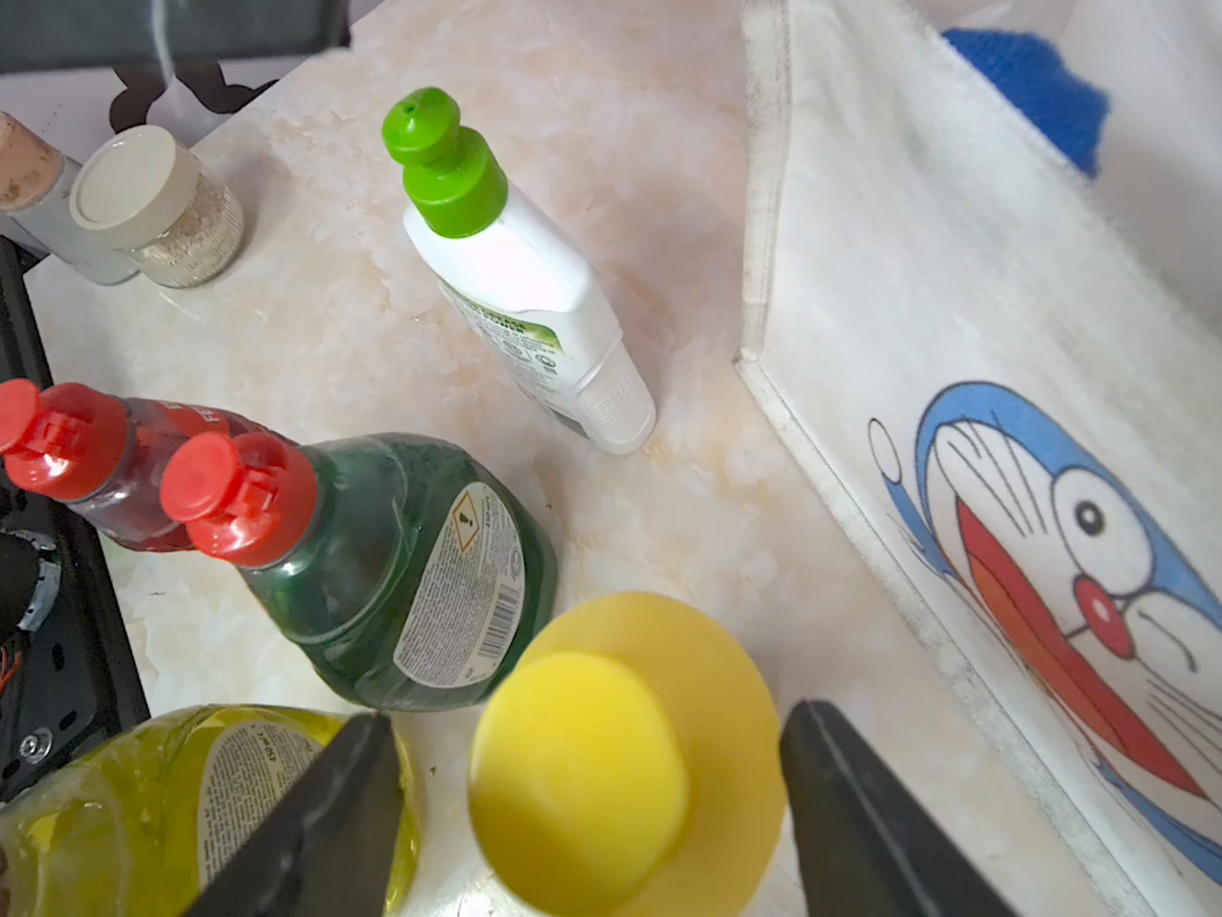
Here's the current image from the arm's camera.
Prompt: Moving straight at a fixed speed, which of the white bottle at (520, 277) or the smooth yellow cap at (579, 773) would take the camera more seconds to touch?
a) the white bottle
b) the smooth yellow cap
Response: a)

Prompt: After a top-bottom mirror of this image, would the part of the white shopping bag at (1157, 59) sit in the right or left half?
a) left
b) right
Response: b)

